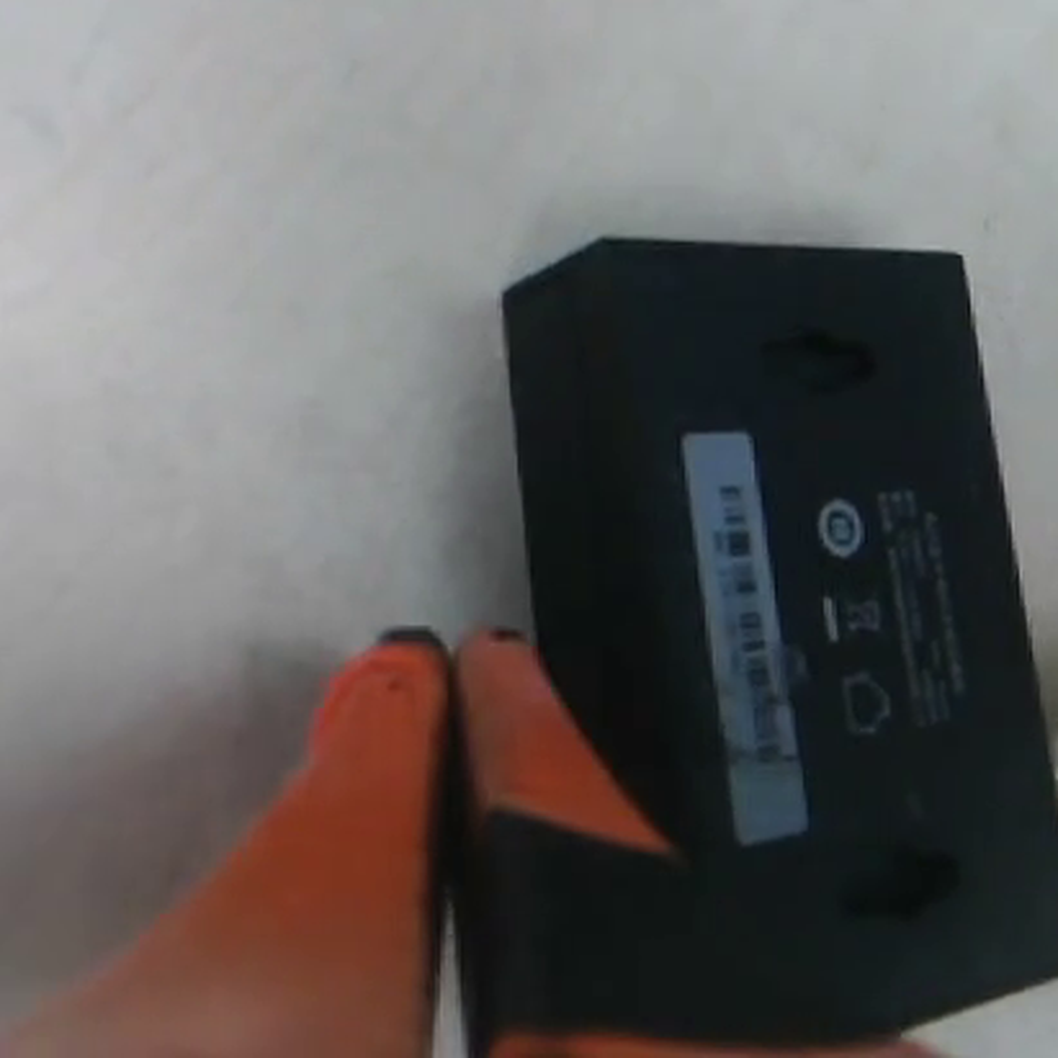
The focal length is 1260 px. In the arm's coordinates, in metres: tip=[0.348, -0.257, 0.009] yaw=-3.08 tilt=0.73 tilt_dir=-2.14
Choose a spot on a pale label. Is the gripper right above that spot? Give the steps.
Pale label: pixel (747, 634)
Where the gripper would land: (409, 715)
Offset right in the image ≈ 0.023 m
Offset up in the image ≈ 0.008 m
Image right, in the arm's axes = (cos(yaw), sin(yaw)) = (cos(-3.08), sin(-3.08)) = (-0.998, -0.062)
Image up, in the arm's axes = (-sin(yaw), cos(yaw)) = (0.062, -0.998)
Move = offset right × image right + offset up × image up = 0.023 × (-0.998, -0.062) + 0.008 × (0.062, -0.998) = (-0.022, -0.009) m
Goal = tip + move = (0.348, -0.257) + (-0.022, -0.009) = (0.326, -0.266) m
Length of the move = √((-0.022)² + (-0.009)²) = 0.024 m
Lined up (within 0.02 m)? 0.024 ≥ 0.02, so no
